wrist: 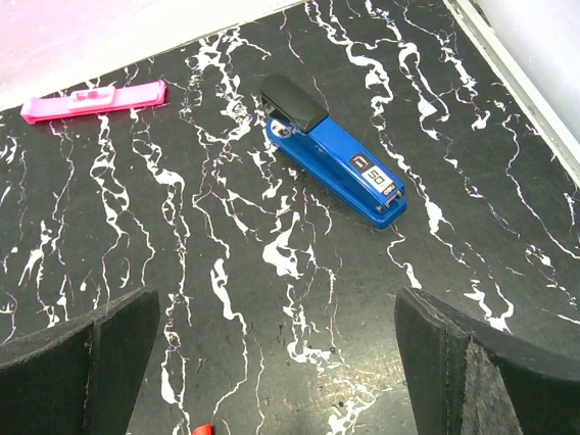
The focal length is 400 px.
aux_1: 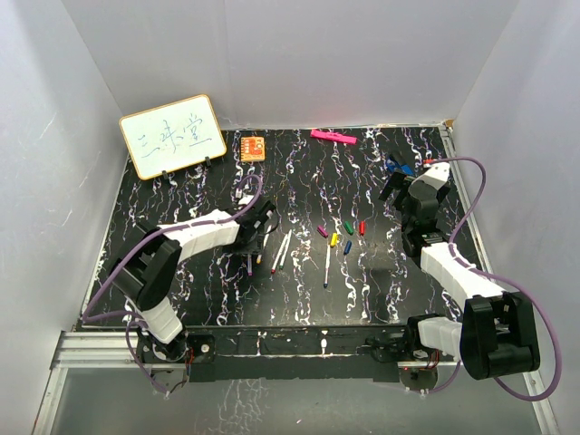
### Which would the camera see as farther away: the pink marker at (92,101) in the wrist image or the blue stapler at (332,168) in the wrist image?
the pink marker

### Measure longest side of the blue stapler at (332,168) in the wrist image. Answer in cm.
14.9 centimetres

